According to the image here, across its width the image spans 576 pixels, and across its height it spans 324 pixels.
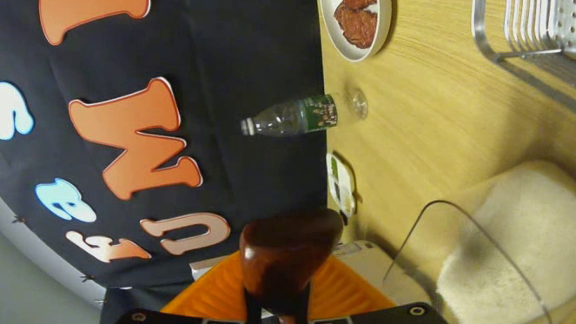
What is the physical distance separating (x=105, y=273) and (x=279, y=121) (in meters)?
1.17

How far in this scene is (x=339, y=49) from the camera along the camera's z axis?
42.5 cm

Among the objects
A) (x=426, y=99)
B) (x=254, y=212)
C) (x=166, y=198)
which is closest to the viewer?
(x=426, y=99)

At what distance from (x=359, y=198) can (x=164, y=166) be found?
0.53 metres

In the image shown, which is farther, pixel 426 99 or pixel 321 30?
pixel 321 30

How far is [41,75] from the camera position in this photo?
473 mm

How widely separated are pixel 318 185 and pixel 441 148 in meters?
0.62

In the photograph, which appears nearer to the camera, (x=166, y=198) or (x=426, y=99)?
(x=426, y=99)

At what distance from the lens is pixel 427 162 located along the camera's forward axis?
34.7 centimetres

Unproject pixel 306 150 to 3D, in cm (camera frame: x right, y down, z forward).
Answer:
(5.3, -3.6, 80.8)

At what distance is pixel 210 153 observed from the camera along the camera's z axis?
0.73 m

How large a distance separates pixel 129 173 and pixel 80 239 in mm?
490

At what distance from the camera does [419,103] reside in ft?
1.05

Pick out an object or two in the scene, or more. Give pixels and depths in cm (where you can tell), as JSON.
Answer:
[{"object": "table", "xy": [445, 105], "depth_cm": 26.9}, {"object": "plate", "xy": [356, 14], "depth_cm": 34.8}, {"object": "metal chopstick holder", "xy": [575, 28]}, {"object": "wooden spoon", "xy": [288, 252], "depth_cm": 8.7}, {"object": "bottle", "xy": [301, 116], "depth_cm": 43.7}]

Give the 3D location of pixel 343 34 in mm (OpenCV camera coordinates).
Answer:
(96, -236, 409)

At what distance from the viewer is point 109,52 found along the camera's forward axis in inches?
19.74

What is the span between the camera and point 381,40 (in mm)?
327

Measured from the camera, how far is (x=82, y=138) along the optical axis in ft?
2.00
